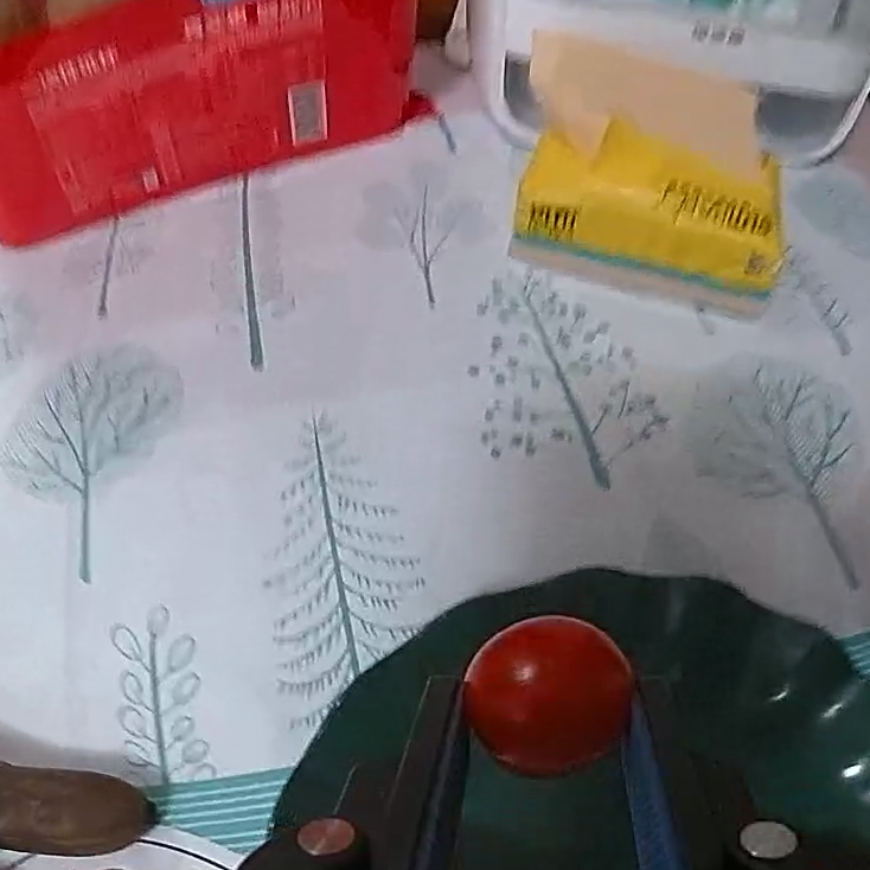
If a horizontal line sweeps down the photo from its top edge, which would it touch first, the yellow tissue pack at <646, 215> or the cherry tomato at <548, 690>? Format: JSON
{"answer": "the yellow tissue pack"}
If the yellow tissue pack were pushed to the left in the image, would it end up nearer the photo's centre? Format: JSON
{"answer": "yes"}
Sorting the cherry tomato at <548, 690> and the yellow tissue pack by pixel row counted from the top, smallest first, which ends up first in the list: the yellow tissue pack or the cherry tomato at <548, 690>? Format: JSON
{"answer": "the yellow tissue pack"}
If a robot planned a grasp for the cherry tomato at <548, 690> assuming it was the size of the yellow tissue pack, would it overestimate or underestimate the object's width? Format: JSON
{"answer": "overestimate"}
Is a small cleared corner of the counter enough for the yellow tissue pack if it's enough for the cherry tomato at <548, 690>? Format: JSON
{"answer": "no"}
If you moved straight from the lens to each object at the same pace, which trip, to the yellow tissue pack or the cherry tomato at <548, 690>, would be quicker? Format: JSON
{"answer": "the cherry tomato"}
